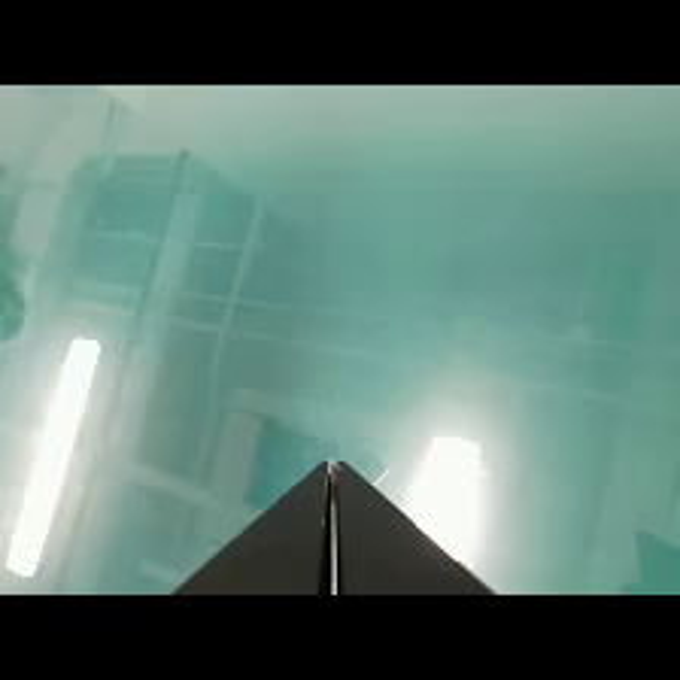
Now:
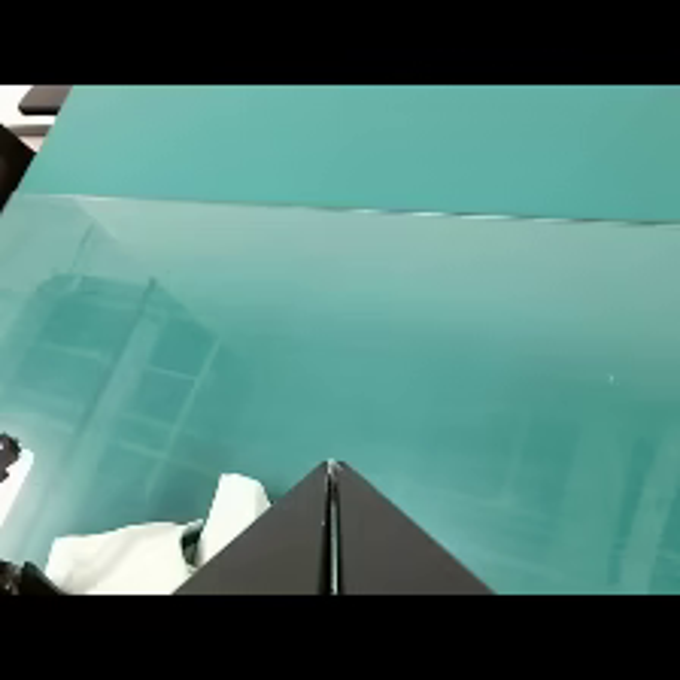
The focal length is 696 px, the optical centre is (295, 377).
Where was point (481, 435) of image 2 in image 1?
[514, 261]
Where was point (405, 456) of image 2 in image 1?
[421, 301]
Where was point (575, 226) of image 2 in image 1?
out of view
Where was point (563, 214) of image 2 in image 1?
out of view
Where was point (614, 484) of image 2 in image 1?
out of view
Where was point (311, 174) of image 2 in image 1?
out of view
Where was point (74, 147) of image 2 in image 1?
out of view
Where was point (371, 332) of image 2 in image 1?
[369, 150]
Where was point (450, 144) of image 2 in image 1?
out of view
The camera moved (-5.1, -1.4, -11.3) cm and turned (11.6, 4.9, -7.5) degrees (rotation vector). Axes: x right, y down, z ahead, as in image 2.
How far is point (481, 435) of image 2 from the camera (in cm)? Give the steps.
Match in image 1: (514, 261)
Lens distortion: small
With the camera's turn undone = (514, 261) rotated by (-11.6, -4.9, 7.5) degrees = (452, 428)
Shift in x = 452 - 481 = -29 px
Pixels from centre = 452 - 295 = 157 px
Depth = (focal length * move right - pixels from centre * move ahead) / shift = (696 * (-5.1) - 157 * (-11.3)) / (-29) = (-3549.6 - (-1774.1)) / (-29) = -1775.5 / (-29) = 61.2 cm
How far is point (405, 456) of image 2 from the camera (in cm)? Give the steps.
Match in image 1: (421, 301)
Lens distortion: small
With the camera's turn undone = (421, 301) rotated by (-11.6, -4.9, 7.5) degrees = (360, 455)
Shift in x = 360 - 405 = -45 px
Pixels from centre = 360 - 295 = 65 px
Depth = (focal length * move right - pixels from centre * move ahead) / shift = (696 * (-5.1) - 65 * (-11.3)) / (-45) = (-3549.6 - (-734.5)) / (-45) = -2815.1 / (-45) = 62.6 cm
